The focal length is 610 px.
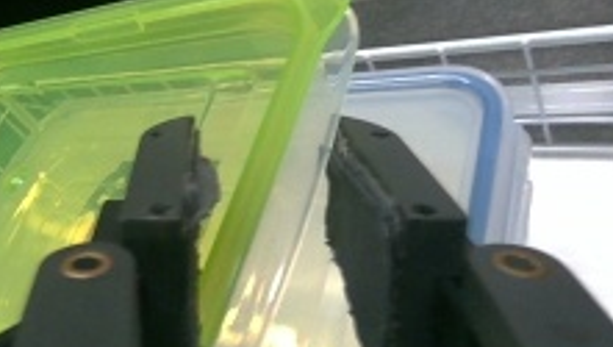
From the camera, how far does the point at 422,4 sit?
63.15 inches

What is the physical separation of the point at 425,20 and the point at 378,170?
1.548 metres

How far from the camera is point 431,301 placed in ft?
0.276

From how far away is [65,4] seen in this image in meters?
1.238

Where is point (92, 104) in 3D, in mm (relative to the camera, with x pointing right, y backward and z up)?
(-83, -225, 27)

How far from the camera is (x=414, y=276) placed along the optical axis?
0.271 feet

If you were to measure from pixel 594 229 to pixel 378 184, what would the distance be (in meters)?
0.139

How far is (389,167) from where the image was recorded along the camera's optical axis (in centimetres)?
9.5

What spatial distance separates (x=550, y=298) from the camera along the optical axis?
7.4 centimetres

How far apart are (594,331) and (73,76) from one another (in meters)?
0.211

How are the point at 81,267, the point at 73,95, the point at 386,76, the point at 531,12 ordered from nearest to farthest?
the point at 81,267, the point at 386,76, the point at 73,95, the point at 531,12

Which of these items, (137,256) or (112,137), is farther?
(112,137)

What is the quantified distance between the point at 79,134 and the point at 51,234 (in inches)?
1.64

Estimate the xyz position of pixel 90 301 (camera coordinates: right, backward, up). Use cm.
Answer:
(-2.5, -6.7, -1.5)

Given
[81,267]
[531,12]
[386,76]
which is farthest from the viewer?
[531,12]

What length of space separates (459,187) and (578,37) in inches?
2.66

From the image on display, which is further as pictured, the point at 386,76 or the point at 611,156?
the point at 611,156

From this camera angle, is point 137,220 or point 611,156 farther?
point 611,156

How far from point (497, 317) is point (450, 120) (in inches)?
3.89

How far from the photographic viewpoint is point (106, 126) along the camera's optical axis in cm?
21.4

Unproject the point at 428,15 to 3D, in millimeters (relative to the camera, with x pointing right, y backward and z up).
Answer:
(303, -1571, 404)

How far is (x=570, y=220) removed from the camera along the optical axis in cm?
20.9

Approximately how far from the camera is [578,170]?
0.218m
